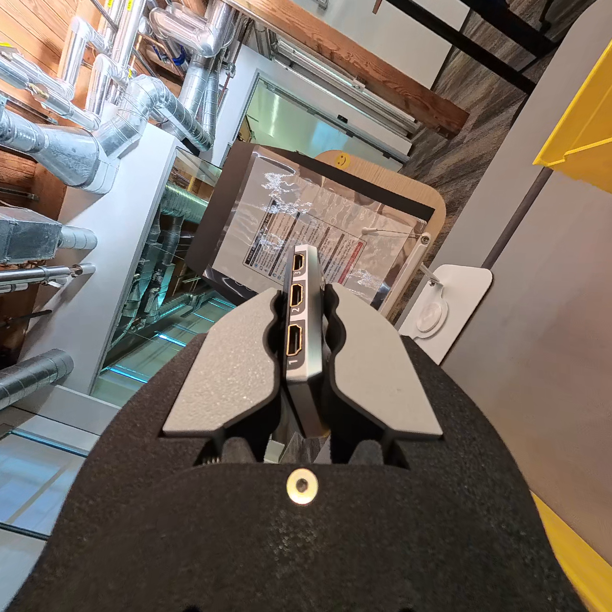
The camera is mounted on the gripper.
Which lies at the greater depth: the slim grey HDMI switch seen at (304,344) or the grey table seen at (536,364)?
grey table
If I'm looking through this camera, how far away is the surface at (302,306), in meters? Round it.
0.11
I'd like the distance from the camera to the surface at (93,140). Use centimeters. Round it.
210
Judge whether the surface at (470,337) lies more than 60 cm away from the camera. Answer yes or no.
No
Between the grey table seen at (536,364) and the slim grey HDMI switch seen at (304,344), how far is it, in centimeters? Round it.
34
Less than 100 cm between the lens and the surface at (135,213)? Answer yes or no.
No
